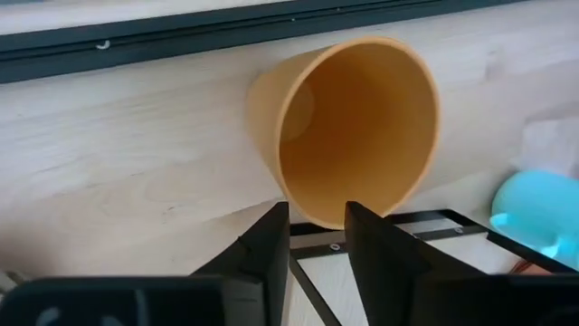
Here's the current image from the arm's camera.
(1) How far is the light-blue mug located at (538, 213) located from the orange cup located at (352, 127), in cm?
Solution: 23.9 centimeters
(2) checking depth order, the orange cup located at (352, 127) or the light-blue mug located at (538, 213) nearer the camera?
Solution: It looks like the orange cup is nearer.
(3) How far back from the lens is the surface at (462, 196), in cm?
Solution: Close to 30.6 centimeters.
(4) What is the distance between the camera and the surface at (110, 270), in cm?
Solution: 19.5 centimeters, roughly.
